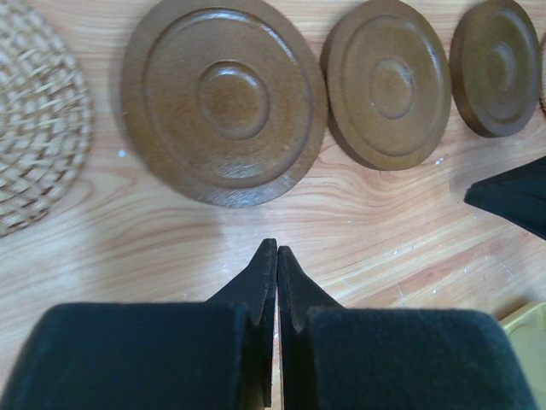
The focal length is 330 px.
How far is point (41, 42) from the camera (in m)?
0.137
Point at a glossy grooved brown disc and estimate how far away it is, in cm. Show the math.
Position in the image: (224, 90)
Edges: (122, 103), (326, 103)
Size in pixels = 326 - 122 = 204 px
True size: about 10.7 cm
Distance = focal length * true size / size in pixels = 330 * 10.7 / 204 = 17.3 cm
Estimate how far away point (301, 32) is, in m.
0.195
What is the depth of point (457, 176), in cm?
26.6
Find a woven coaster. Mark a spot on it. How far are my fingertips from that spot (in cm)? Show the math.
Where the fingertips would meet: pixel (276, 249), depth: about 14.9 cm
Woven coaster: pixel (44, 94), depth: about 13.8 cm
Ahead = object depth - fingertip depth = 13.8 - 14.9 = -1.1 cm
Right of the fingertips: about -9.7 cm
Down from the fingertips: about -6.6 cm
Total distance = sqrt(ahead^2 + right^2 + down^2) = sqrt((-1.1)^2 + (-9.7)^2 + (-6.6)^2) = 11.8 cm
